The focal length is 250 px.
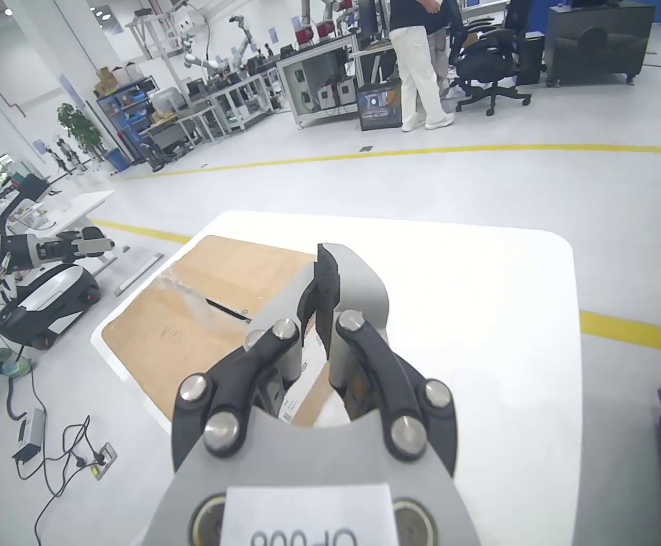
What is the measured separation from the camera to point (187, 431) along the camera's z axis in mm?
61

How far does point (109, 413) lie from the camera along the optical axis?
119.2 cm

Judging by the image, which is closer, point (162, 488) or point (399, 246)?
point (399, 246)

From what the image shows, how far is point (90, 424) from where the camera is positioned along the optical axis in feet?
3.836

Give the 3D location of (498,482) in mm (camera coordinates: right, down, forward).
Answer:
(195, 231, 241)

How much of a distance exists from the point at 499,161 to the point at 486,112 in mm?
928

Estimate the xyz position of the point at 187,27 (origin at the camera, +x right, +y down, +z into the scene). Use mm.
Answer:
(-2614, -4819, 4596)

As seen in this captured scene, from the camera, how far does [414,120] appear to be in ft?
7.821

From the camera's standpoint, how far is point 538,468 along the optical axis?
0.775 feet

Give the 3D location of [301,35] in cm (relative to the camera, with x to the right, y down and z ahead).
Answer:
(-20.1, -295.1, 298.3)

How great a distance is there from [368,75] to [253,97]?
282.3cm

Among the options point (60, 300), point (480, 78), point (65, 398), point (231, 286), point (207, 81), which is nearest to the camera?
point (231, 286)

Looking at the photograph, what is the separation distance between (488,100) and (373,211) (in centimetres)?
211.5

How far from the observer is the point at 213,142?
474.8cm

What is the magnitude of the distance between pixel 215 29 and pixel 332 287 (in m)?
7.027

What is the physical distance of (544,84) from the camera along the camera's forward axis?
235.9cm

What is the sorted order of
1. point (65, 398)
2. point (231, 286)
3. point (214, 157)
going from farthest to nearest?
point (214, 157) → point (65, 398) → point (231, 286)

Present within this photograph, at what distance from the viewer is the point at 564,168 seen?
143.0 centimetres

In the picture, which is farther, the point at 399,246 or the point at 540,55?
the point at 540,55

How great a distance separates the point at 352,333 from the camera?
3.28 inches

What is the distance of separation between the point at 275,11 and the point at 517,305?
651.8 cm

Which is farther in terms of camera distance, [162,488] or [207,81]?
[207,81]

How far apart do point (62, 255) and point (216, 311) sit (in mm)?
283
